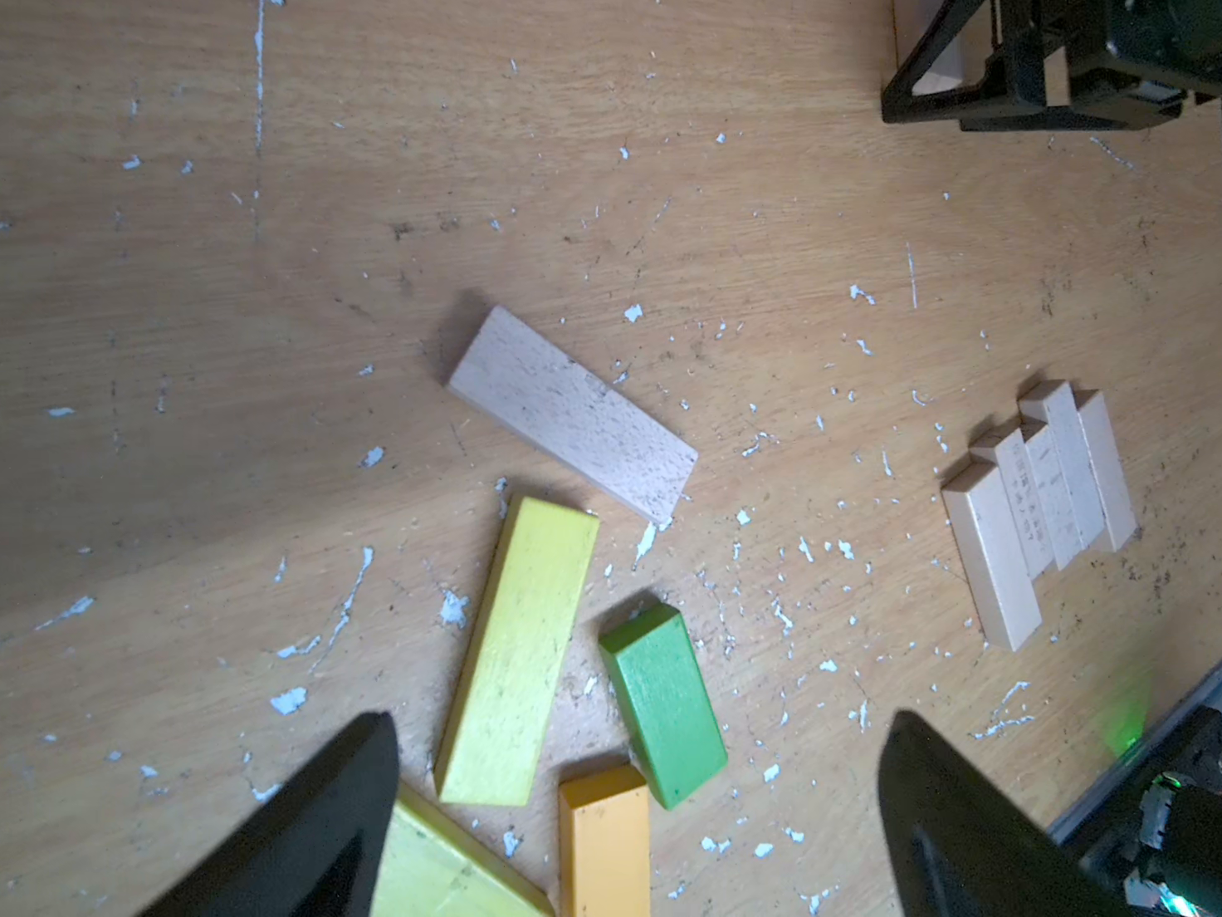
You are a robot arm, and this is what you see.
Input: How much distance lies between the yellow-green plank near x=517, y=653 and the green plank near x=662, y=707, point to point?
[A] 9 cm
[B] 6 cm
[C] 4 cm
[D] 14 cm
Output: B
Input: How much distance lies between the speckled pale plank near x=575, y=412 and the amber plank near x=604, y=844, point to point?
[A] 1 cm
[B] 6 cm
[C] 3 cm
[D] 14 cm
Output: D
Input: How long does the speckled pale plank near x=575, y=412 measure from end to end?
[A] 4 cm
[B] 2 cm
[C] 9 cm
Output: C
